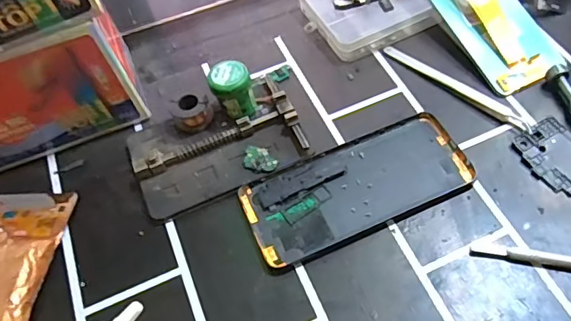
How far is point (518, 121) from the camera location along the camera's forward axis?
1.223 ft

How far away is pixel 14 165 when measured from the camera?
0.44 m

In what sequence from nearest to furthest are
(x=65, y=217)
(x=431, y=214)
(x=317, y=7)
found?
(x=431, y=214) → (x=65, y=217) → (x=317, y=7)

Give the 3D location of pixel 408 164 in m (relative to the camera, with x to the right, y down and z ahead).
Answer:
(0.094, 0.003, 0.368)

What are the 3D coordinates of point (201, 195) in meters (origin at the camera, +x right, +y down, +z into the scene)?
(-0.059, 0.026, 0.380)

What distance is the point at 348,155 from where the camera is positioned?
0.38m

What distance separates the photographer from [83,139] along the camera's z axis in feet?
1.44

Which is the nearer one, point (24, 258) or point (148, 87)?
point (24, 258)

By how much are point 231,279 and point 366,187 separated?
11.5 cm

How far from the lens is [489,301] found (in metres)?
0.30

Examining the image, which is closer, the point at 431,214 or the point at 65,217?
the point at 431,214

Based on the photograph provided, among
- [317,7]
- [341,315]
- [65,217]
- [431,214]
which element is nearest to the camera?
[341,315]

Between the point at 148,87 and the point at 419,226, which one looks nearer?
the point at 419,226

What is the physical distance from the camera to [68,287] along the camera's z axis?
35.8 centimetres

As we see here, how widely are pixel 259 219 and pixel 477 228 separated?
153mm

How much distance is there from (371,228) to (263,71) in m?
0.19

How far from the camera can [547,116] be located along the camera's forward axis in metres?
0.38

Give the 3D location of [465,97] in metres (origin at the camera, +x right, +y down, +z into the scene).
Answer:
(0.147, -0.051, 0.393)

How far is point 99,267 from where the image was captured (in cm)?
36.6

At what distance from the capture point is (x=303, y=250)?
342mm

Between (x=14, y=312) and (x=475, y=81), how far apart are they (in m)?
0.37

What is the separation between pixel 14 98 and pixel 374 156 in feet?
0.85

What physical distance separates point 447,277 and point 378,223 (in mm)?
60
